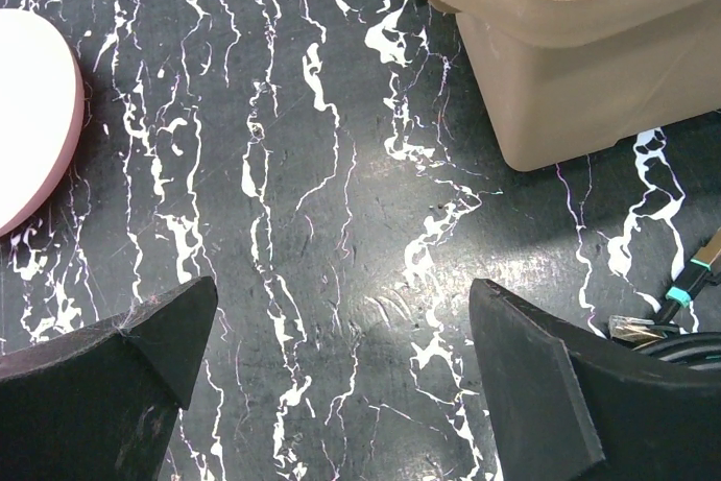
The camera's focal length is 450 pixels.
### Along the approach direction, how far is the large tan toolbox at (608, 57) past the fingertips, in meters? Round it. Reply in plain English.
Along the gripper's pointing direction, the large tan toolbox at (608, 57) lies ahead of the fingertips by 0.06 meters.

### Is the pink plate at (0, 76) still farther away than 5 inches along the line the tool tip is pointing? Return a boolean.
true

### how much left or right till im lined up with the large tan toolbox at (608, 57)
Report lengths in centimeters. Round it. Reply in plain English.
To line the gripper up with the large tan toolbox at (608, 57), it needs to move 9 centimeters right.

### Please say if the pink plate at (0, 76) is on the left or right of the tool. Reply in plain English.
In the photo, the pink plate at (0, 76) is found to the left of the gripper.

